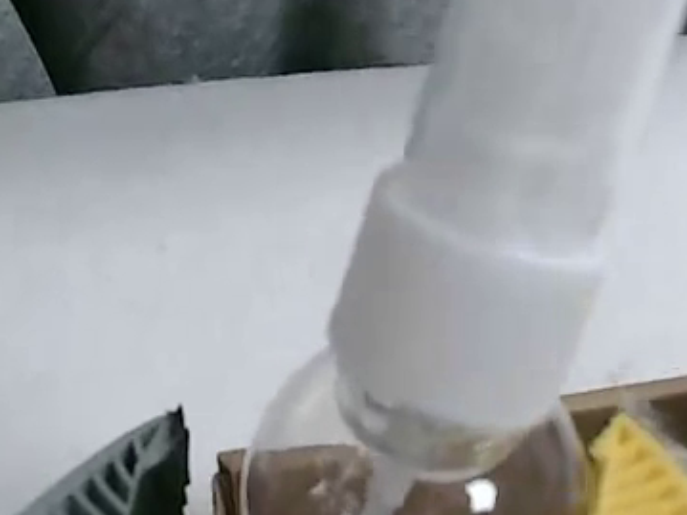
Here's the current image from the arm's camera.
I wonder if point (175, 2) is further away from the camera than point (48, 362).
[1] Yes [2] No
1

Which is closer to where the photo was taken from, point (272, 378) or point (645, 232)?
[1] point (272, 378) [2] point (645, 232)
1

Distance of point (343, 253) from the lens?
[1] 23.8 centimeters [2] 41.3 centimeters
1

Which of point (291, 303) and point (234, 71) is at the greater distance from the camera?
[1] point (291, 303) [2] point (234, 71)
2

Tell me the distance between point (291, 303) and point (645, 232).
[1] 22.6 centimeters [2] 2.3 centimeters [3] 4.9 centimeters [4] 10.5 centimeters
4

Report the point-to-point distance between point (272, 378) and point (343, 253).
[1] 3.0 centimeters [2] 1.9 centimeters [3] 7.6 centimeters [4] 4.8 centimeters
4

